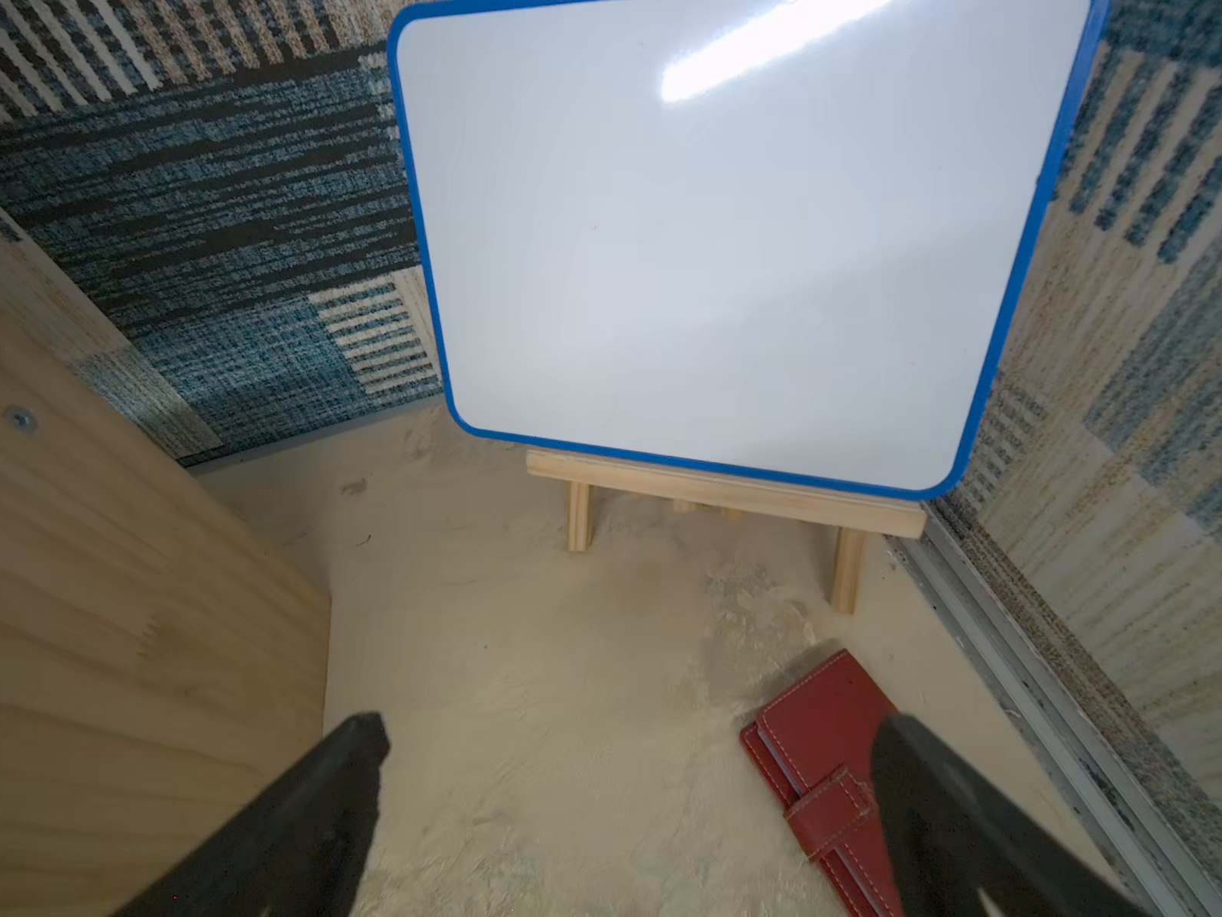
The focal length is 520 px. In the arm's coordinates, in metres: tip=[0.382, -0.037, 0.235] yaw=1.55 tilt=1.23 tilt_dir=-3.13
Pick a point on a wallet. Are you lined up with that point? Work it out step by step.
Wallet: at (807, 737)
Where the gripper would land if it went straight down: (680, 896)
Error right in the picture ≈ 0.072 m
Error up in the picture ≈ 0.059 m
Picture right, in the arm's axes = (cos(yaw), sin(yaw)) = (cos(1.55), sin(1.55)) = (0.021, 1.000)
Picture up, in the arm's axes = (-sin(yaw), cos(yaw)) = (-1.000, 0.021)
Move = error right × picture right + error up × picture up = 0.072 × (0.021, 1.000) + 0.059 × (-1.000, 0.021) = (-0.057, 0.073) m
New position = tip + move = (0.382, -0.037) + (-0.057, 0.073) = (0.325, 0.036) m
Length of the move = √((-0.057)² + 0.073²) = 0.093 m
Lined up (within 0.02 m)? 0.093 ≥ 0.02, so no
